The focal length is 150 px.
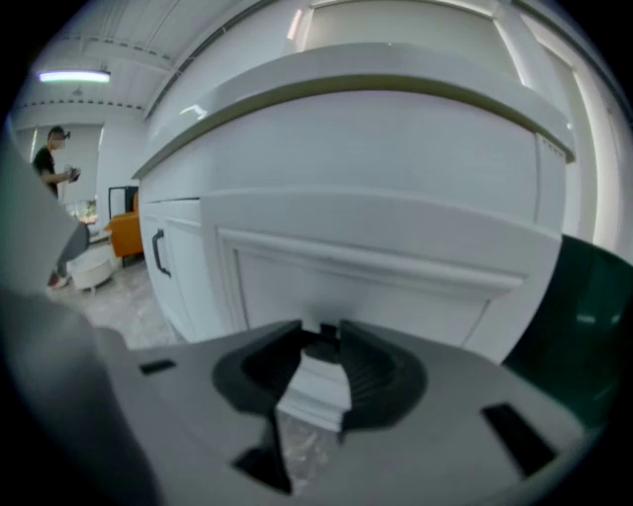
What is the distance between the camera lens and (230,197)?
4.27 inches

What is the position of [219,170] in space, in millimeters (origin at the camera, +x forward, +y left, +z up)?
(141, 115, 93)

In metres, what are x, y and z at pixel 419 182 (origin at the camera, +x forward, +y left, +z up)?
(0.081, -0.065, 0.044)

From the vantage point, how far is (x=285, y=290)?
0.361 feet

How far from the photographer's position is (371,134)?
0.276ft

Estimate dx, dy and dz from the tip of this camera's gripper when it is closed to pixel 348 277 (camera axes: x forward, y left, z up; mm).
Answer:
(-11, -26, 36)

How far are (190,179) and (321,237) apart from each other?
0.752 ft

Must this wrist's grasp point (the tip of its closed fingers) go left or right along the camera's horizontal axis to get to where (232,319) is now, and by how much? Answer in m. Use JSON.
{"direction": "left", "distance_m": 0.080}

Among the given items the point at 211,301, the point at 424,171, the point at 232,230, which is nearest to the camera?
the point at 424,171

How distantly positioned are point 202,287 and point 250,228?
8.06 inches

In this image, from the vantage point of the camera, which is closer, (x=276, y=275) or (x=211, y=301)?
(x=276, y=275)

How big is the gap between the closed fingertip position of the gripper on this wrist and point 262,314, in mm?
46

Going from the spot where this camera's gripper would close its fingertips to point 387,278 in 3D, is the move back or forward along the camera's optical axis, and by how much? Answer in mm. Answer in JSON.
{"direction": "back", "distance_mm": 20}

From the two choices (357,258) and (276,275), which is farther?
(276,275)

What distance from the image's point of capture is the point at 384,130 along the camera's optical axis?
0.263ft

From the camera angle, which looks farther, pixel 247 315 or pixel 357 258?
pixel 247 315

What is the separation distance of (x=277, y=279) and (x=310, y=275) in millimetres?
27

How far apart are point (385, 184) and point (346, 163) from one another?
0.031 metres

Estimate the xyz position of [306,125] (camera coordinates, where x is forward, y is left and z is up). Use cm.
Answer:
(9.7, 1.0, 10.0)

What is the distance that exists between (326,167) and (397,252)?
76 mm

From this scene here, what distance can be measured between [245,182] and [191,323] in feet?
1.403

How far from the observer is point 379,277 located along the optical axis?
88 millimetres

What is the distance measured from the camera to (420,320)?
0.088m

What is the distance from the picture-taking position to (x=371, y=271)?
0.087m

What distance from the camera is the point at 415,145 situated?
0.076 m

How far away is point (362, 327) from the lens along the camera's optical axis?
8.4 centimetres

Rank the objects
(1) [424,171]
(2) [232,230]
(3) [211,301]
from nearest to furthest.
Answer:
(1) [424,171]
(2) [232,230]
(3) [211,301]
